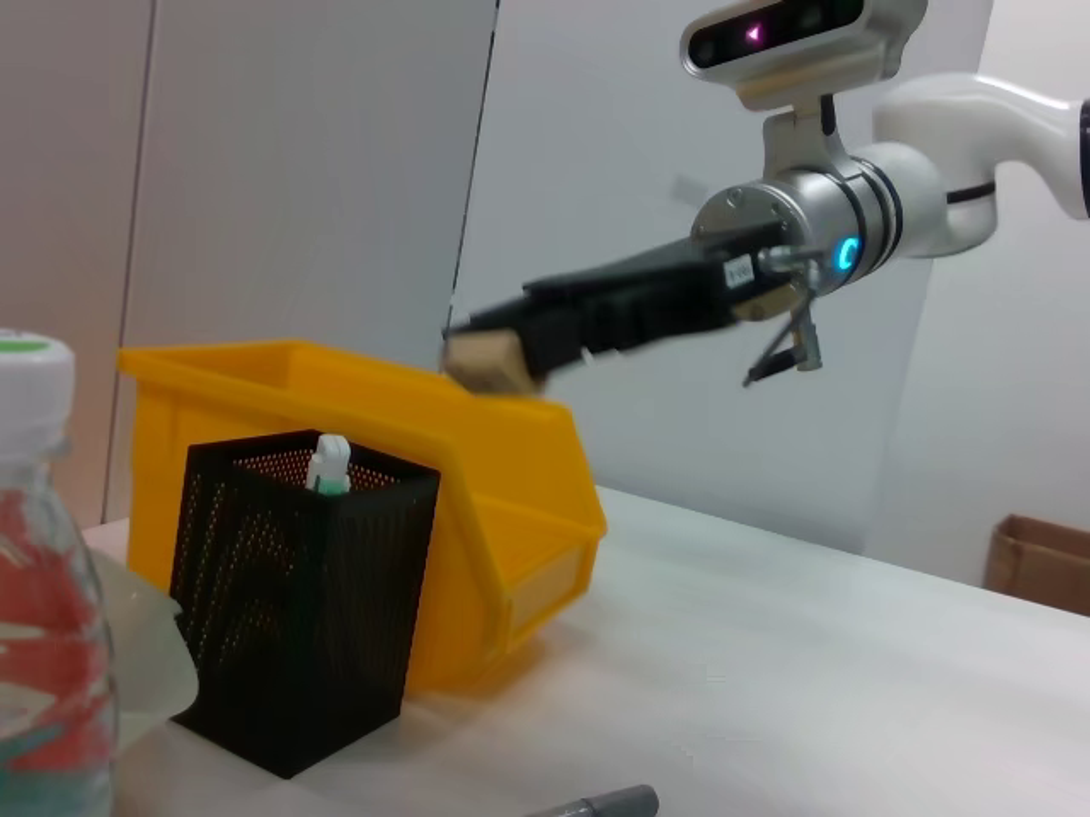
The holder at (298, 596) is approximately 0.097 m in width.
The white glue cap at (327, 465) sits 0.364 m from the camera.
The maximum extent of the holder at (298, 596) is roughly 0.142 m.
